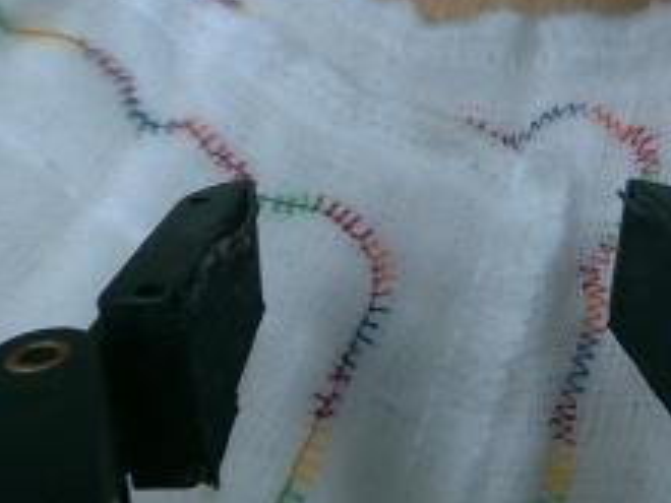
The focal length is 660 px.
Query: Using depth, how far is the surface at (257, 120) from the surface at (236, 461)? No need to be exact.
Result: ~70 millimeters.
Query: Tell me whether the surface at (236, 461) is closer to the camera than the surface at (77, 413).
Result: No.
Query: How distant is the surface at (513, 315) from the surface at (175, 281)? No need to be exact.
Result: ~70 millimeters.
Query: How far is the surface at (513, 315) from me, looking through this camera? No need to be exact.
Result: ~122 millimeters.
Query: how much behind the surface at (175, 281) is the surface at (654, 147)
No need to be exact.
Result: ~53 millimeters.
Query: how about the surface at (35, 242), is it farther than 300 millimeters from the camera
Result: No.
